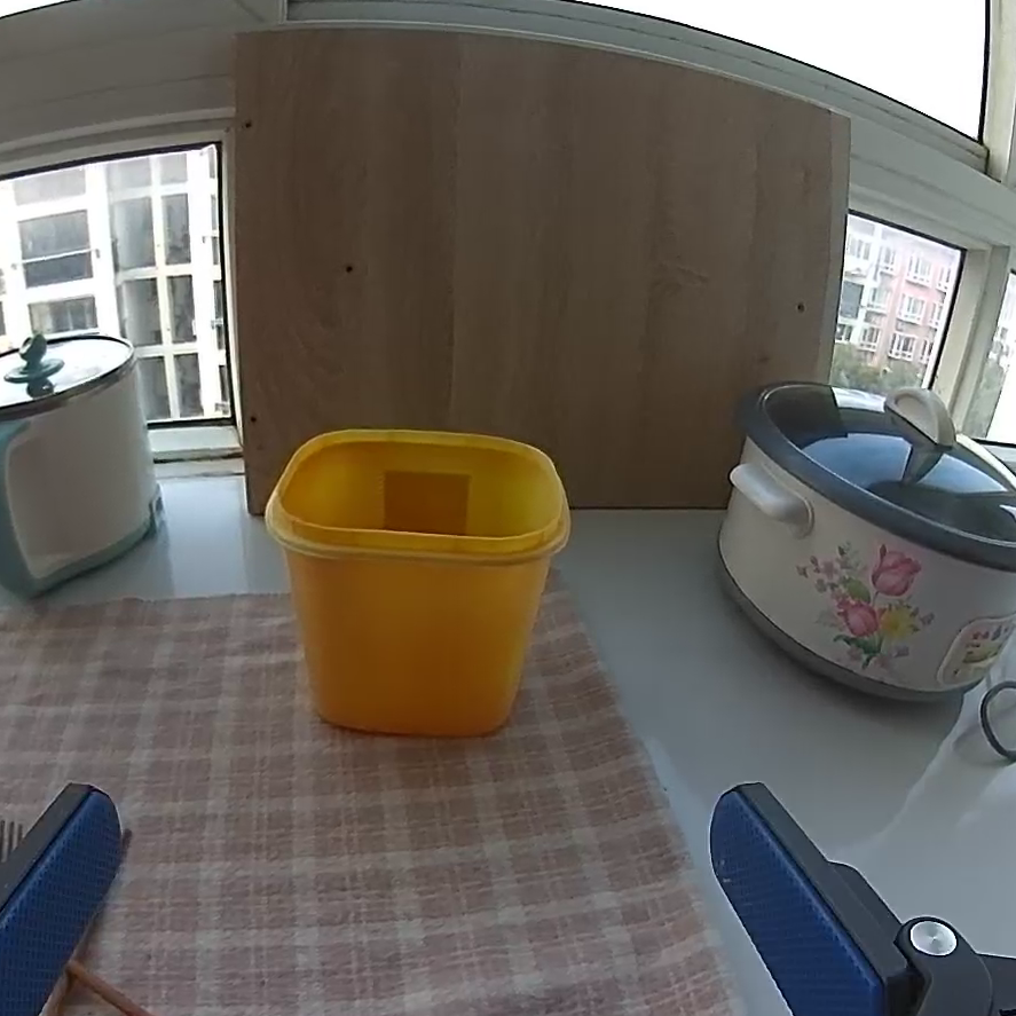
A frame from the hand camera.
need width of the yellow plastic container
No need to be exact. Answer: about 5 inches
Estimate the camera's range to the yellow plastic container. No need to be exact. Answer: about 12 inches
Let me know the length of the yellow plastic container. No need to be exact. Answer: about 7 inches
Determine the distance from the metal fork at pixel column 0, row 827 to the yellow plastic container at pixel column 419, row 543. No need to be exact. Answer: about 11 inches
